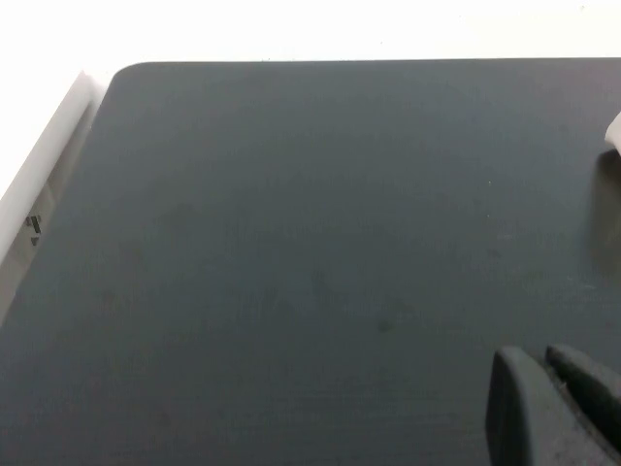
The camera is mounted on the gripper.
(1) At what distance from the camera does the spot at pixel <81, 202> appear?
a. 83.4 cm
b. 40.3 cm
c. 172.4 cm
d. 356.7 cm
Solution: b
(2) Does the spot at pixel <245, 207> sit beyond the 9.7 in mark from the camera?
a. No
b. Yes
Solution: b
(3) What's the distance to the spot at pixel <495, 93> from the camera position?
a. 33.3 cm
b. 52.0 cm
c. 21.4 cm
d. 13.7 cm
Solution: b
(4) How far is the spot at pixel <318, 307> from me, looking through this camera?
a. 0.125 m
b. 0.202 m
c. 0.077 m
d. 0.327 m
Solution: d
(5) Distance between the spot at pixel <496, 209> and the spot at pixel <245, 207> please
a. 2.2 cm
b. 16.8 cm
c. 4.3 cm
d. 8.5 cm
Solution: b
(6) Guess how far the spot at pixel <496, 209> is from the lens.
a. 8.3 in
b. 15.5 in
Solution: b
